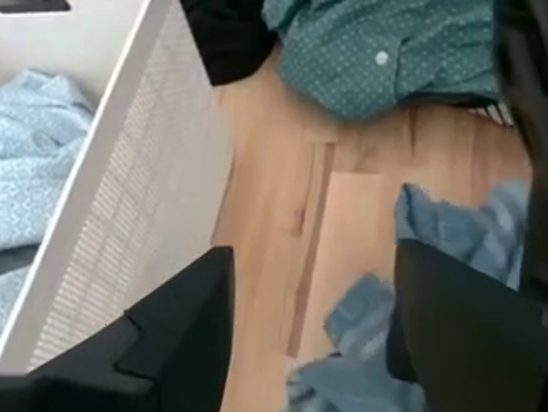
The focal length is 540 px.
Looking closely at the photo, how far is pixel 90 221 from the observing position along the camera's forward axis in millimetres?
294

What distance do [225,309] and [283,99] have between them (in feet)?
1.527

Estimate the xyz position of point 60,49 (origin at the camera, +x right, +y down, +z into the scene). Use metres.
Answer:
(-0.188, -0.138, 0.466)

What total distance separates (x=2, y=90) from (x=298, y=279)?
307 mm

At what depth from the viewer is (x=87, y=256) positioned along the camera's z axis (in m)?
0.295

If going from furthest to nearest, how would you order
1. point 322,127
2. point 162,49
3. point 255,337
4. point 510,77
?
point 322,127 → point 255,337 → point 162,49 → point 510,77

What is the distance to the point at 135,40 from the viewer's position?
31.5 centimetres

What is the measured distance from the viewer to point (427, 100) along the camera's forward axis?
0.479 metres

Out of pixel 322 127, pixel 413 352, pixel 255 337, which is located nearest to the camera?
pixel 413 352

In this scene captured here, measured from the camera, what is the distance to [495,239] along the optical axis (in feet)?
1.269

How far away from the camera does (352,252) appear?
1.484ft

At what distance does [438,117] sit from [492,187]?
0.083 meters

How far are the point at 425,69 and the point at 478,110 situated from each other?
0.066 metres

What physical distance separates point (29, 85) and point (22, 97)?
0.029 metres

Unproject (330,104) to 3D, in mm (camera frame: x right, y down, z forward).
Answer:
(51, -92, 486)

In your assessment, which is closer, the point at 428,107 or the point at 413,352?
the point at 413,352

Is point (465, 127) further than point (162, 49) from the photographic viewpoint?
Yes

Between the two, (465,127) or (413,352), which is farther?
(465,127)

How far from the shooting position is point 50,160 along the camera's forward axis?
39.8 cm

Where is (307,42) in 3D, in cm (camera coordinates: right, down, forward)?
(3.0, -14.8, 48.3)

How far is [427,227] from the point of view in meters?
0.406

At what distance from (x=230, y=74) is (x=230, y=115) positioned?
0.049 meters

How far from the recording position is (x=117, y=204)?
0.317 metres
